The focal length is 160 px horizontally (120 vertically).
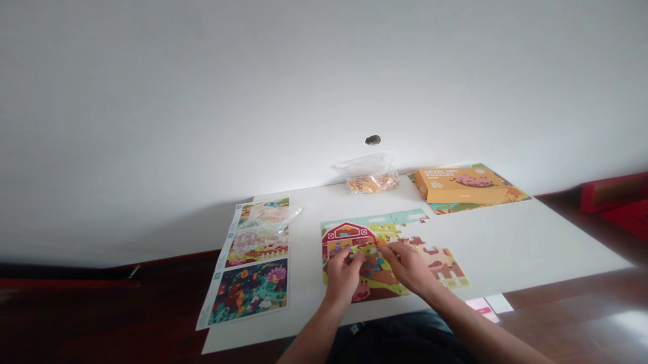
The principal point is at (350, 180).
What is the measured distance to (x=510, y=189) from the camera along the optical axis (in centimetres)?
50.7

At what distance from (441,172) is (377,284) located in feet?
1.441

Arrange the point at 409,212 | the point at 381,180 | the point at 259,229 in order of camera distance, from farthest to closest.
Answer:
the point at 381,180 → the point at 409,212 → the point at 259,229

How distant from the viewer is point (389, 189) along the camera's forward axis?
0.524 m

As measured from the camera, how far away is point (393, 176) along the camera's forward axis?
0.525m

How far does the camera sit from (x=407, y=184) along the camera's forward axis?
55.3cm

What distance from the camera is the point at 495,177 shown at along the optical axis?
1.567 ft

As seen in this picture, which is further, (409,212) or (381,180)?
(381,180)

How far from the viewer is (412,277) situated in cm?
27.3

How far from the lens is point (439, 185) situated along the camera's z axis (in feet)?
1.536

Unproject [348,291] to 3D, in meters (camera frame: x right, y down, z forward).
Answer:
(-0.004, 0.256, 0.273)

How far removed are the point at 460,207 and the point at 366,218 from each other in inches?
11.24

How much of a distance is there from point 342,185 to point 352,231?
0.680ft

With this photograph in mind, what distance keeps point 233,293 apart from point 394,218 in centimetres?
44.1

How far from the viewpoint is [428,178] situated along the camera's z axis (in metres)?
0.492

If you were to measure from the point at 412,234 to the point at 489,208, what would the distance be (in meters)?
0.260

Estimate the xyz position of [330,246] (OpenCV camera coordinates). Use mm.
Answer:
(-54, 229, 410)

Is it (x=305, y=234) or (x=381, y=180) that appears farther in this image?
(x=381, y=180)

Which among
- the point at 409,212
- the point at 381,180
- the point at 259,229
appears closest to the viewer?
the point at 259,229

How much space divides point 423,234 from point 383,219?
0.372 feet

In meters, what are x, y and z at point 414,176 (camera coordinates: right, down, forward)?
(0.231, -0.014, 0.578)

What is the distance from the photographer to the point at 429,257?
0.375m

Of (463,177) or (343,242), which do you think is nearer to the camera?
(343,242)
